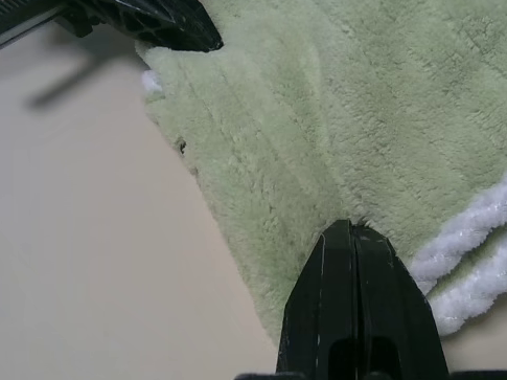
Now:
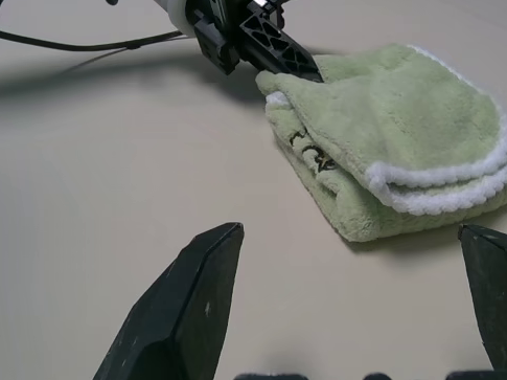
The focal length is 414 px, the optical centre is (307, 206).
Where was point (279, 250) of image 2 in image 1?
[230, 371]
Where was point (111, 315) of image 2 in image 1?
out of view
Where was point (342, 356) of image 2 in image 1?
out of view
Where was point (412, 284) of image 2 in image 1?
out of view
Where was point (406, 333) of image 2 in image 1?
out of view
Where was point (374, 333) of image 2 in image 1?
out of view
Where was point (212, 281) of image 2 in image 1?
on the gripper
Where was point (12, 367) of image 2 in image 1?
out of view
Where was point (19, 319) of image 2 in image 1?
out of view
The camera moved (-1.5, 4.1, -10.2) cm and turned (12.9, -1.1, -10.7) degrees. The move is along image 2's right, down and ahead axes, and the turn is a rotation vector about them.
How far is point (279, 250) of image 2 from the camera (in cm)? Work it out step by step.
Match in image 1: (230, 371)
Lens distortion: small
Without the rotation = (230, 371) rotated by (-12.9, 1.1, 10.7) degrees = (187, 471)
Disparity in y = 471 - 250 = 221 px
Pixels from centre = 471 - 206 = 265 px
Depth = (focal length * move down - pixels from centre * move ahead) / disparity = (414 * 4.1 - 265 * (-10.2)) / 221 = (1697.4 - (-2703)) / 221 = 4400.4 / 221 = 19.9 cm
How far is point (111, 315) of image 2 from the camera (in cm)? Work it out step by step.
Match in image 1: out of view, so can't triangulate
Depth by eye ~ 16.6 cm
